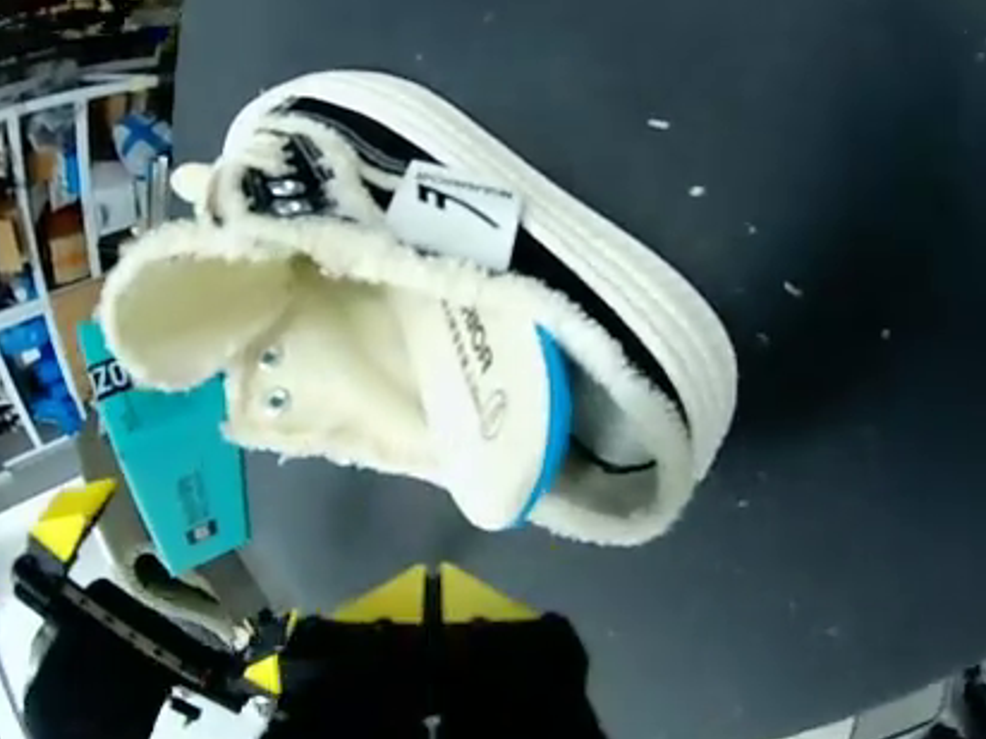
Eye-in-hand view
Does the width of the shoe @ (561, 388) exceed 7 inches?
no
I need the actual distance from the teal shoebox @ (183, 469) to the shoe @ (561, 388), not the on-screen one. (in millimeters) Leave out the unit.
528
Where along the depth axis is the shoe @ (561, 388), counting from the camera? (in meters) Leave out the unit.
0.112
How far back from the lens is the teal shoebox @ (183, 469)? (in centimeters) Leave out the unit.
52.6
